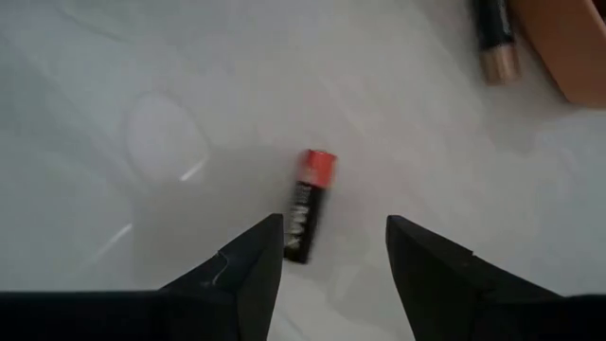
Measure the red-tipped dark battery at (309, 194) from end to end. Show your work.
True span: about 4.9 cm
Edges: (293, 260), (320, 152)
Span in pixels = sqrt((320 - 293)^2 + (260 - 152)^2) = 111 px
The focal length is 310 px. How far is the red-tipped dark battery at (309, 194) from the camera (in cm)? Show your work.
Distance from the camera = focal length * true span / span in pixels = 310 * 4.9 / 111 = 13.7 cm
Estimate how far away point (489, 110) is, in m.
0.163
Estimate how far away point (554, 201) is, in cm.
16.9
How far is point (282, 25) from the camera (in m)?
0.145
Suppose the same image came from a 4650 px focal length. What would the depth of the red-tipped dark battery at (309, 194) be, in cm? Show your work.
Distance from the camera = focal length * true span / span in pixels = 4650 * 4.9 / 111 = 205.3 cm
